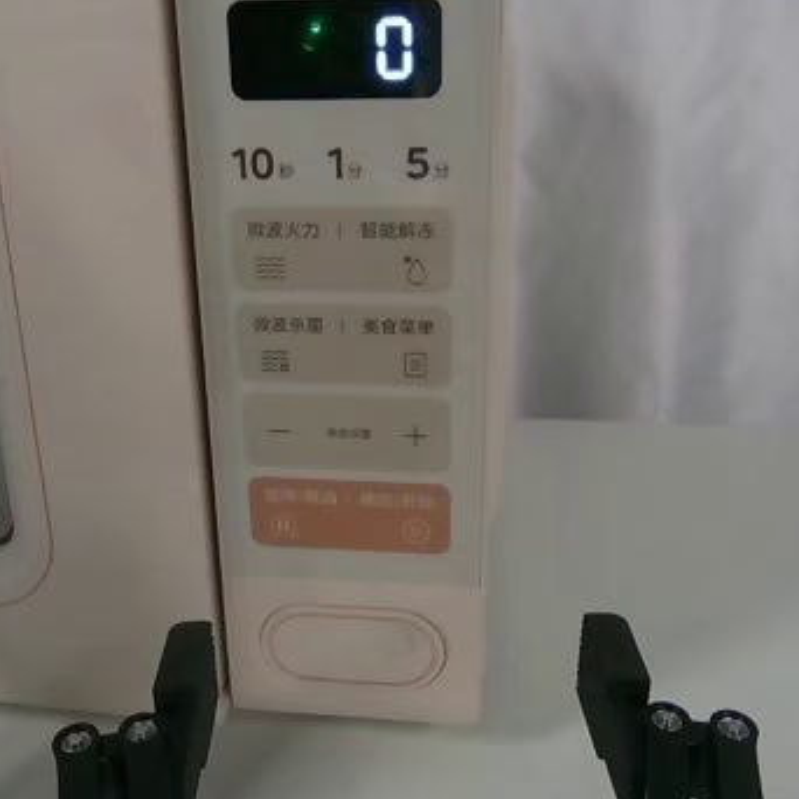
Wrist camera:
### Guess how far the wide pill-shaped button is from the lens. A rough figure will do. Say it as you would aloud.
Twenty-eight centimetres.

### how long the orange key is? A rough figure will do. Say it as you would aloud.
Six centimetres.

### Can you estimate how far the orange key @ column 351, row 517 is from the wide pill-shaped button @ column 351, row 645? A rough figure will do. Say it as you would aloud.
Five centimetres.

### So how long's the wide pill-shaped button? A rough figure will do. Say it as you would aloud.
Six centimetres.

